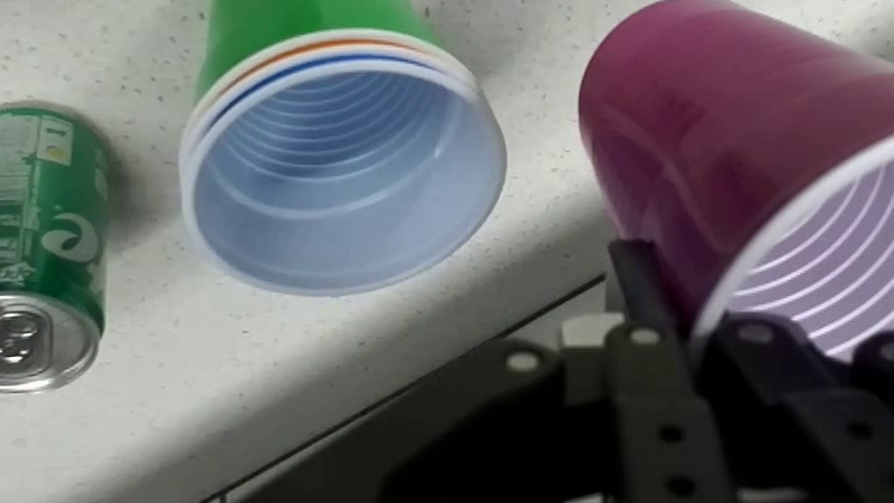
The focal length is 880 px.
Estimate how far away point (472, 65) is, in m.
0.403
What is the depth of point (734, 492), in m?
0.089
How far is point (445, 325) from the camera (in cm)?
55.3
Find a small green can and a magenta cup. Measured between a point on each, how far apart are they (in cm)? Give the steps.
Small green can: pixel (18, 214), depth ≈ 30.5 cm
Magenta cup: pixel (711, 107), depth ≈ 15.7 cm
Offset across the image ≈ 20.4 cm
Depth offset = 30.5 - 15.7 = 14.8 cm
Total distance = √(offset across the image² + depth offset²) = √(20.4² + 14.8²) = 25.2 cm
